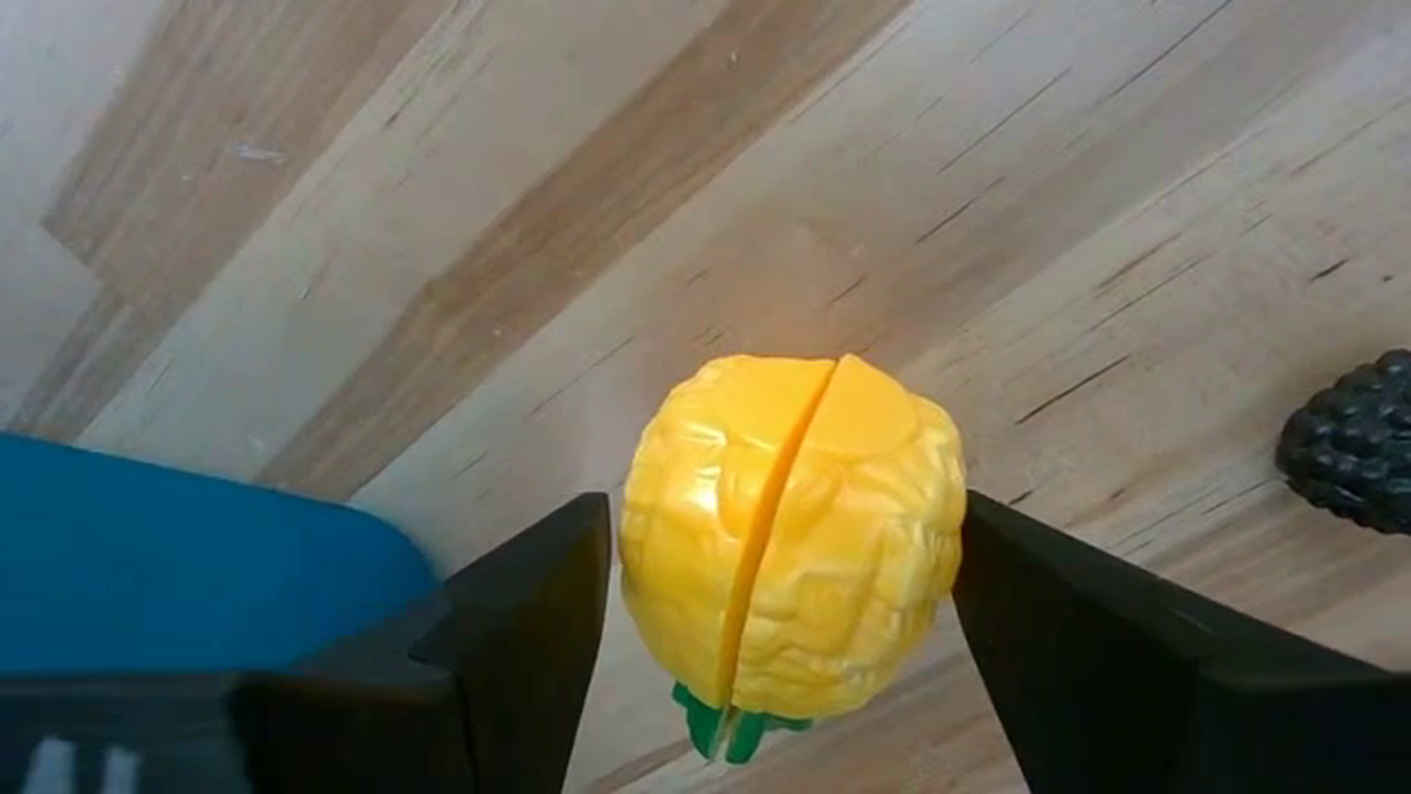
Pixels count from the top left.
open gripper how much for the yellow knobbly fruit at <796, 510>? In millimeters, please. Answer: 44 mm
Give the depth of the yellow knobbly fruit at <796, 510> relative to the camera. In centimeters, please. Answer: 8 cm
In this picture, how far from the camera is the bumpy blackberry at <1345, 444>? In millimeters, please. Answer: 103 mm
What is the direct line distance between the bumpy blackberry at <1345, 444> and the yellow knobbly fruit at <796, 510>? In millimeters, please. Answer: 85 mm
